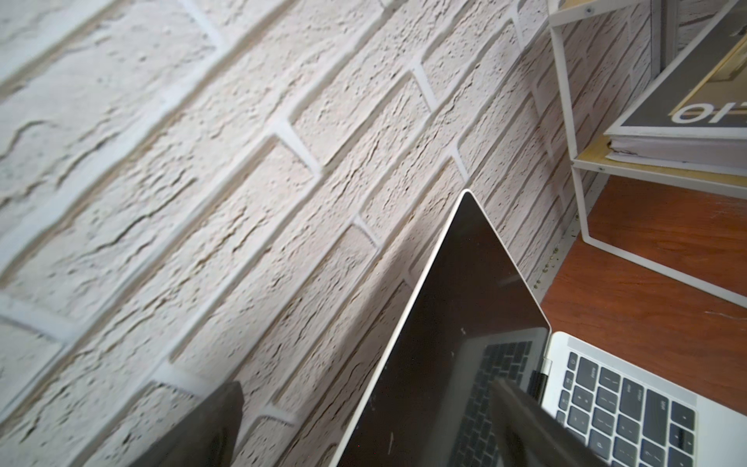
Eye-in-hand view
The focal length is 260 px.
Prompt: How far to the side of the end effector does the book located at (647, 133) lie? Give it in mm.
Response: Right by 294 millimetres.

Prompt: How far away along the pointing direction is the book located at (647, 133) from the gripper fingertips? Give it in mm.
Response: 230 millimetres.

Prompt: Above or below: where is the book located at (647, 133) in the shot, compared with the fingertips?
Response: Above.

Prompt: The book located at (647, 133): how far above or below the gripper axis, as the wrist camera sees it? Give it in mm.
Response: Up by 57 millimetres.

